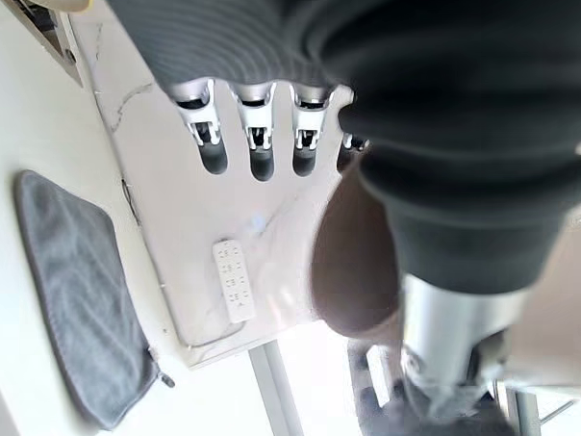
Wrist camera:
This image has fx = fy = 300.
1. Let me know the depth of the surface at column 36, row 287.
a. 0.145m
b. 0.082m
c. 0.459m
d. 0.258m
d. 0.258m
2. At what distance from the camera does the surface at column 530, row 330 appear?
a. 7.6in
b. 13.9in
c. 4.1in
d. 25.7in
c. 4.1in
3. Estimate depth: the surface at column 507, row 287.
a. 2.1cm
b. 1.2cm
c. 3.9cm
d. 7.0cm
d. 7.0cm
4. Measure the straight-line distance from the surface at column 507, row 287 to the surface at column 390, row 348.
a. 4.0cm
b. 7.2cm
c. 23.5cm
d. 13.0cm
b. 7.2cm
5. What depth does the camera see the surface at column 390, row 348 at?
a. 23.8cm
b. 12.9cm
b. 12.9cm
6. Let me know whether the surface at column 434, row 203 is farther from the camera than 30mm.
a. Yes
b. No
a. Yes
